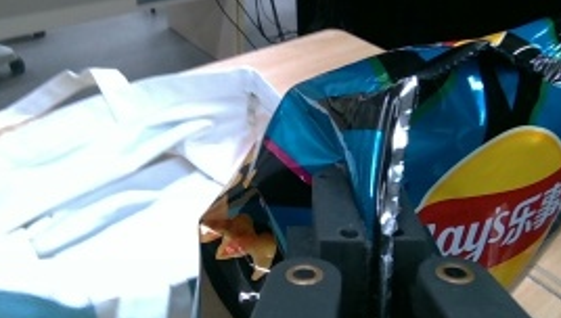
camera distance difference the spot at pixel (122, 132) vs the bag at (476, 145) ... 29.0 cm.
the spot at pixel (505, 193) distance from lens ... 12.7 cm.
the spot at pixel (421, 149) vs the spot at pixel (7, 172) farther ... The spot at pixel (7, 172).
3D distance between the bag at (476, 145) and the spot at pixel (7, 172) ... 37.3 cm.
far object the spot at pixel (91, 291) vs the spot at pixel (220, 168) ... The spot at pixel (220, 168).
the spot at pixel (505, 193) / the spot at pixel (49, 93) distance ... 51.1 cm.
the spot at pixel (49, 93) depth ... 51.7 cm.
